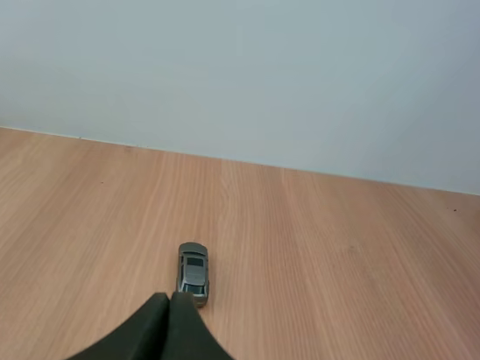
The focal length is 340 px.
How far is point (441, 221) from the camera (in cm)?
43.2
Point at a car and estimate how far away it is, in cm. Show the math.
Location: (194, 254)
Edge pixels: (178, 274), (207, 274)
Size in pixels = 207 - 178 = 29 px
Physical size: about 2.3 cm
Depth = focal length * physical size / size in pixels = 340 * 2.3 / 29 = 27.0 cm
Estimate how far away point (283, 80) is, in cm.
42.3
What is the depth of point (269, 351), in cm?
24.8
